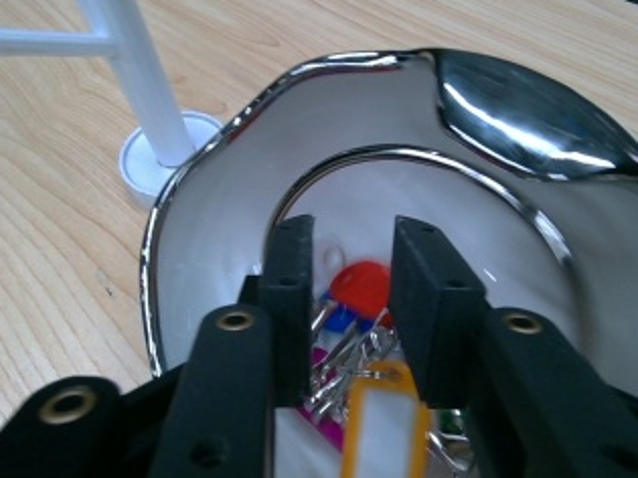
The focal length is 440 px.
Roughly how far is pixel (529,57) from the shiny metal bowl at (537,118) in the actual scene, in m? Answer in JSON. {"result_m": 0.219}
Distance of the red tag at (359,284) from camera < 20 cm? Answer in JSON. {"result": true}
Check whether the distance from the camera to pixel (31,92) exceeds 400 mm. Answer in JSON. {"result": false}
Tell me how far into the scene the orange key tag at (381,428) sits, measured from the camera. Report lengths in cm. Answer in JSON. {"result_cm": 12.1}
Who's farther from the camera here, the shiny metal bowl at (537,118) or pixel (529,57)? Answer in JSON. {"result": "pixel (529,57)"}
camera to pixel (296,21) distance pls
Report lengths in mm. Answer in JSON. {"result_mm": 298}
